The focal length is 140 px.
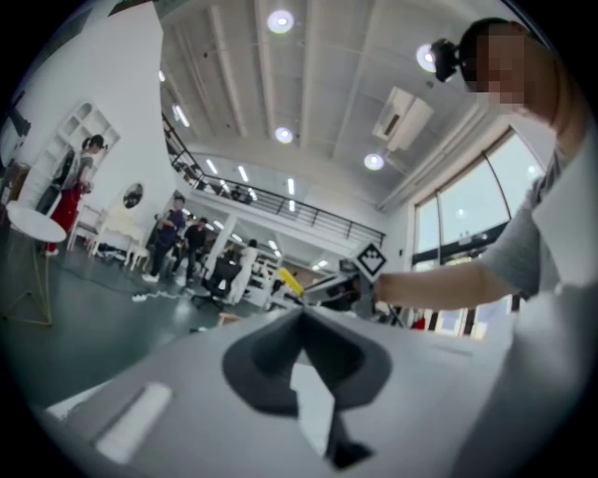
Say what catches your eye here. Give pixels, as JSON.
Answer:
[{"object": "screwdriver", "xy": [291, 279]}]

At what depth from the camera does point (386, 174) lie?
176.62 inches

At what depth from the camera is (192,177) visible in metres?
4.502

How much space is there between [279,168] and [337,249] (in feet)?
11.942

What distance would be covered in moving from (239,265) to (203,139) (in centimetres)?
728.3

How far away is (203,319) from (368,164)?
16.440ft

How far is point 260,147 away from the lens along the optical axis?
5172 millimetres

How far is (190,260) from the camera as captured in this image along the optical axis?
9.435 feet

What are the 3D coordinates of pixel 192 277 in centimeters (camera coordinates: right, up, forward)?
(-274.3, -98.4, 304.0)

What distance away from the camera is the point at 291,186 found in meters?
6.664

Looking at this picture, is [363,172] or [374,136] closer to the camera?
[374,136]

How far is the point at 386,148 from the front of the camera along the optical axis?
10.762ft

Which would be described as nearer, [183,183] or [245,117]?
[183,183]

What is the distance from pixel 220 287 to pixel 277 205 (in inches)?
128.72

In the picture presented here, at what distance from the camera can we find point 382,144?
3.627m

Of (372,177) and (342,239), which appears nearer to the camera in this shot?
(342,239)

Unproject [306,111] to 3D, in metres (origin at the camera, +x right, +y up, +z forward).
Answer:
(0.253, 4.125, 3.597)

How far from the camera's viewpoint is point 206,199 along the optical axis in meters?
4.359
